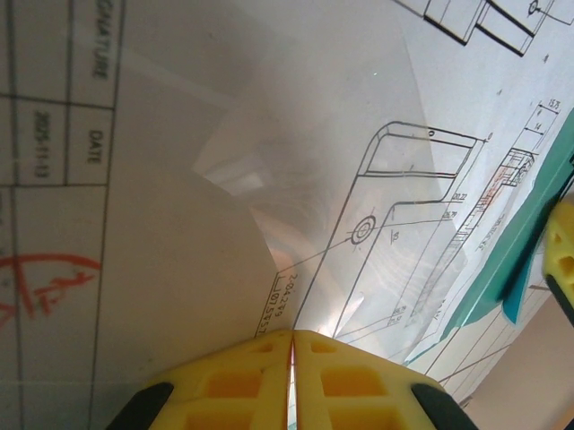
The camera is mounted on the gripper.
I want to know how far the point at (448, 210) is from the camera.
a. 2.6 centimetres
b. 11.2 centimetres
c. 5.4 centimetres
b. 11.2 centimetres
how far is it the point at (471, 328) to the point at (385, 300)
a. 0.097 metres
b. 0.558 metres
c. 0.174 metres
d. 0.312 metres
c. 0.174 metres
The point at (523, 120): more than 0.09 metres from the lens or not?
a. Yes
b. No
a. Yes
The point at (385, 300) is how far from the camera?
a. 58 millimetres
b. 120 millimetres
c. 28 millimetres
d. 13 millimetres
b. 120 millimetres
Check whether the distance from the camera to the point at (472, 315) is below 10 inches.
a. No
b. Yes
b. Yes
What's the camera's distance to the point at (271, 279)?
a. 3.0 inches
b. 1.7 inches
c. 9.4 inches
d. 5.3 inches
a. 3.0 inches
